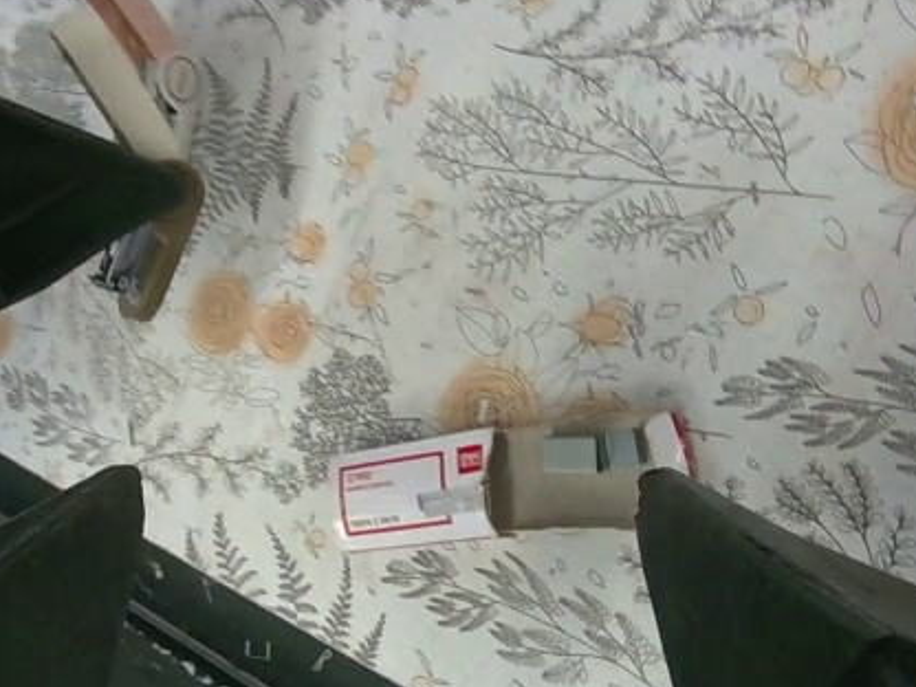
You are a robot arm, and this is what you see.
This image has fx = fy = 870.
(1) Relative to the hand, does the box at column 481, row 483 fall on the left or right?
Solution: Right.
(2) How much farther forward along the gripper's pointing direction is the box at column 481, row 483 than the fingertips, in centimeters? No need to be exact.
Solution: ~8 cm.
